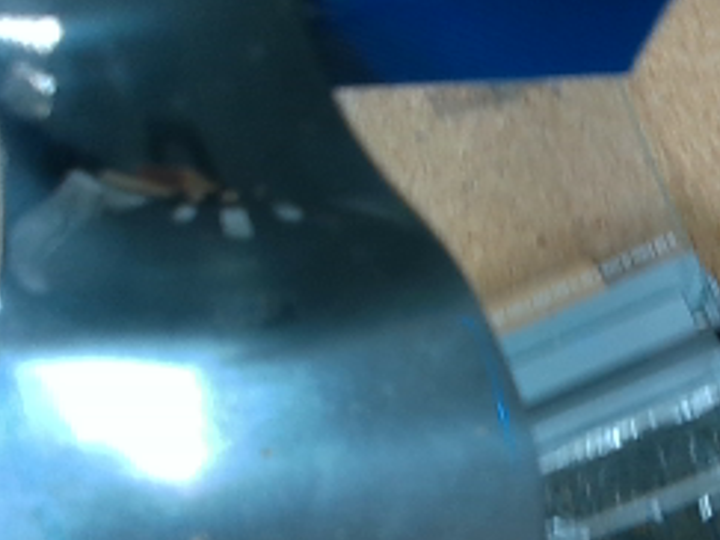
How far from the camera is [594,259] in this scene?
0.33 meters

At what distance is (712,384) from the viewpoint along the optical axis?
24.7cm

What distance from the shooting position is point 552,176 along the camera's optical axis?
31.7 centimetres

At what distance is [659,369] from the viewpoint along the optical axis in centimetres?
25.5

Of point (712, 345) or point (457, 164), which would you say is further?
point (457, 164)

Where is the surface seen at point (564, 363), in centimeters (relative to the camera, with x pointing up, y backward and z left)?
(-2.8, -26.7, -6.1)

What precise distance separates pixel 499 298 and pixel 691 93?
9.7 cm

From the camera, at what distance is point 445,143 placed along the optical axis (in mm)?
312

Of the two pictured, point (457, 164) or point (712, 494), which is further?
point (457, 164)

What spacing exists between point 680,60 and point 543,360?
114 millimetres

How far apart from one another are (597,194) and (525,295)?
0.04 metres

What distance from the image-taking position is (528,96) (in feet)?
1.00

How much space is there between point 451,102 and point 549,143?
0.123ft

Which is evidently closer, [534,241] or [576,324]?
[576,324]

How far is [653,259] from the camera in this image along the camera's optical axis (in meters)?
0.26

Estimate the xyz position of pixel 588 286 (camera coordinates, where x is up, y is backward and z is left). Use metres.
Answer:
(-0.005, -0.265, -0.067)

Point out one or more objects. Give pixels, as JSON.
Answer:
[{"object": "shiny metal blade", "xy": [244, 327]}]

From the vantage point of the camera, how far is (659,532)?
0.954 feet
